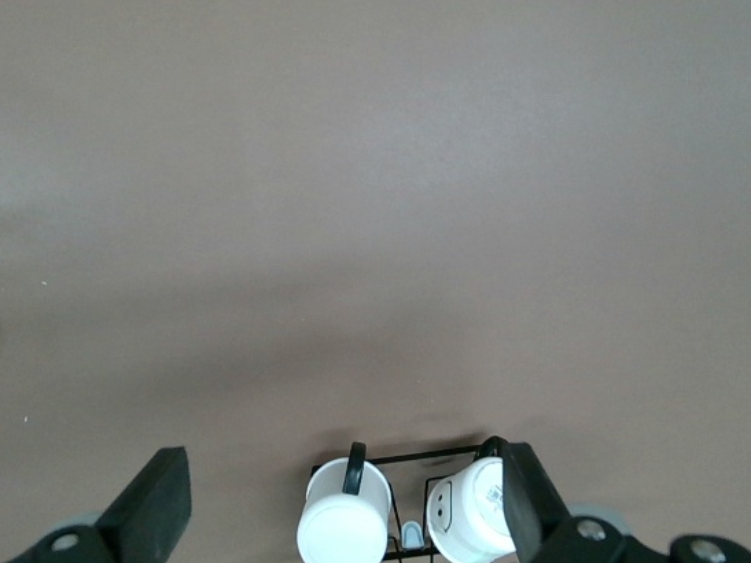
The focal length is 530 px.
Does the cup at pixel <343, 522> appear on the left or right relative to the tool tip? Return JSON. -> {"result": "left"}
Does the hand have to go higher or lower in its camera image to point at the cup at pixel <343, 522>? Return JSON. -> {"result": "down"}
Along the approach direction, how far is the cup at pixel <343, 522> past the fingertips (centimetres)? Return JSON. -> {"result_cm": 30.7}
